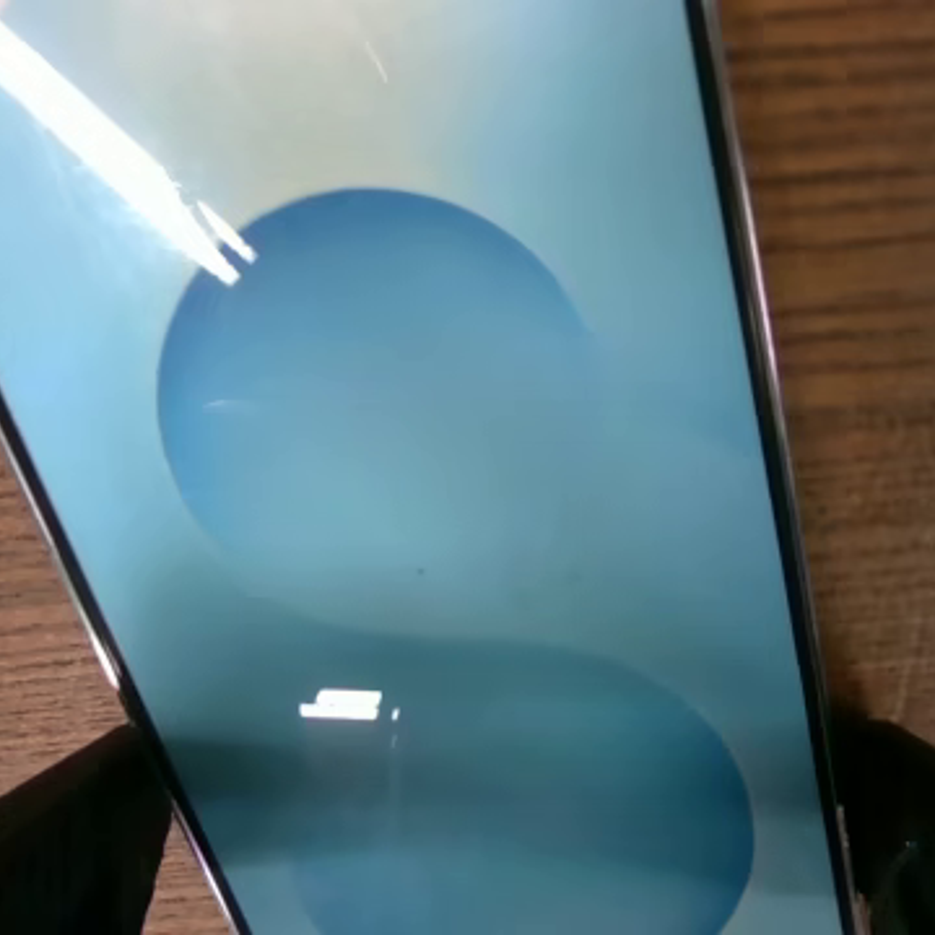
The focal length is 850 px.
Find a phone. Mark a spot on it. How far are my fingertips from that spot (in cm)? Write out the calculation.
Where the fingertips would meet: pixel (508, 767), depth ≈ 9.5 cm
Phone: pixel (333, 245), depth ≈ 7.2 cm
Forward = object depth - fingertip depth = 7.2 - 9.5 = -2.3 cm
Right of the fingertips ≈ -1.5 cm
Down from the fingertips ≈ -5.3 cm
Straight-line distance = √(forward² + right² + down²) = √((-2.3)² + (-1.5)² + (-5.3)²) = 6.0 cm
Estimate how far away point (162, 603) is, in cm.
8.4
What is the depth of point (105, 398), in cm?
7.7
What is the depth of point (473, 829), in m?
0.091
